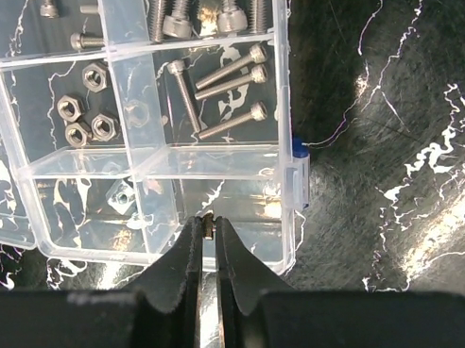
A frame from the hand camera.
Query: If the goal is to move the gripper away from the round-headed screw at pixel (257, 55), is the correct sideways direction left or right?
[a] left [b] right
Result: a
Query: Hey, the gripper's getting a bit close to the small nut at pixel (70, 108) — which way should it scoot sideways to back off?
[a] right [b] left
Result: a
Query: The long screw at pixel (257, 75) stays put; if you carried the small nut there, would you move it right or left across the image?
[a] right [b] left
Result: a
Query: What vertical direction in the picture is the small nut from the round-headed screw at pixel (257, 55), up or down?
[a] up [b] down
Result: b
